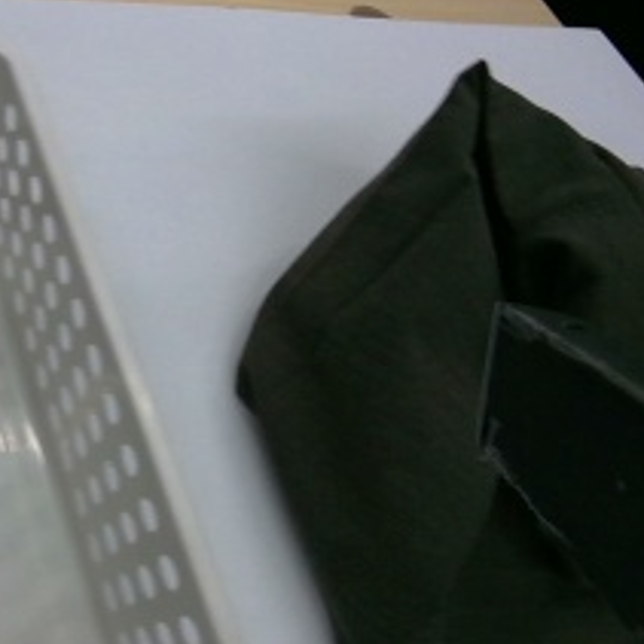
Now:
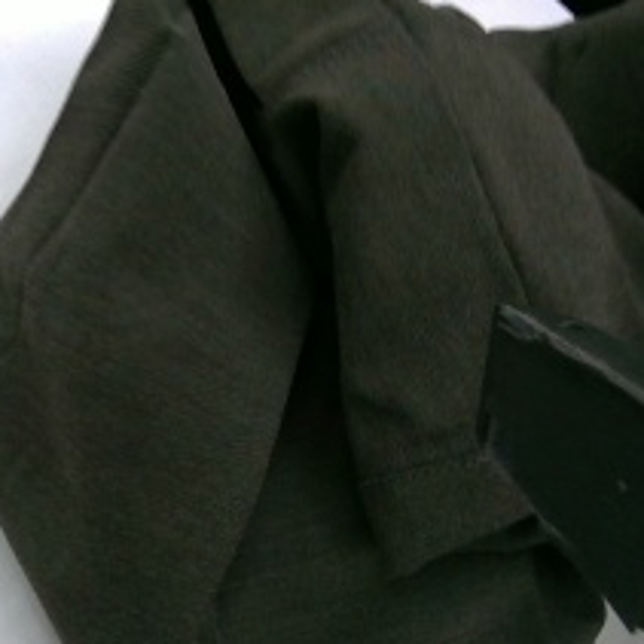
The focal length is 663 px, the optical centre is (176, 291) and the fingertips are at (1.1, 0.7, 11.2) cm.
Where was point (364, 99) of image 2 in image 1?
[603, 249]
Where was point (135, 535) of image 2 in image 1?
[410, 520]
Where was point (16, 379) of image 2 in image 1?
[308, 397]
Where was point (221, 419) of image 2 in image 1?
[469, 453]
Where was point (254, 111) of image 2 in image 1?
[508, 237]
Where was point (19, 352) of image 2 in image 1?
[310, 376]
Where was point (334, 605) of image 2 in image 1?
[514, 605]
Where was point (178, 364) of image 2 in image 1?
[443, 408]
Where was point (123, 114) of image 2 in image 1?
[423, 225]
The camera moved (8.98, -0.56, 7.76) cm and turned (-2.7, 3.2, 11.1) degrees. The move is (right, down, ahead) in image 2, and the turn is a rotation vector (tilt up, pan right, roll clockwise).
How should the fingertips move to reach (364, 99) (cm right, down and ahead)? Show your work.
In image 1: (603, 249)
Lens distortion: small
With the camera's turn undone = (603, 249) rotated by (2.7, -3.2, -11.1) degrees = (537, 144)
Disparity in x = 537 - 364 = 173 px
Pixels from centre = 537 - 176 = 361 px
Depth = (focal length · move right - pixels from centre · move ahead) / disparity = (663 · 8.98 - 361 · 7.76) / 173 = (5953.74 - 2801.36) / 173 = 3152.38 / 173 = 18.2 cm
Right of the camera = (x - centre x) · depth / focal length = (364 - 176) · 18.2 / 663 = 5.2 cm
Down from the camera = (y - centre y) · depth / focal length = (99 - 291) · 18.2 / 663 = -5.3 cm
From the fingertips = (right, down, depth) - fingertips = (5.2, -5.3, 18.2) - (1.1, 0.7, 11.2) = (4.1, -6.0, 7.0) cm
Is that point where the fingertips would close? no
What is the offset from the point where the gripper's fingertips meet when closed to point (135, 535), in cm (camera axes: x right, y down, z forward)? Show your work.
In image 1: (410, 520)
Lens distortion: small
With the camera's turn undone = (410, 520) rotated by (2.7, -3.2, -11.1) degrees = (402, 438)
Disparity in x = 402 - 135 = 267 px
Pixels from centre = 402 - 176 = 226 px
Depth = (focal length · move right - pixels from centre · move ahead) / disparity = (663 · 8.98 - 226 · 7.76) / 267 = (5953.74 - 1753.76) / 267 = 4199.98 / 267 = 15.7 cm
Right of the camera = (x - centre x) · depth / focal length = (135 - 176) · 15.7 / 663 = -1.0 cm
Down from the camera = (y - centre y) · depth / focal length = (535 - 291) · 15.7 / 663 = 5.8 cm
From the fingertips = (right, down, depth) - fingertips = (-1.0, 5.8, 15.7) - (1.1, 0.7, 11.2) = (-2.1, 5.1, 4.5) cm
Is that point where the fingertips would close? no
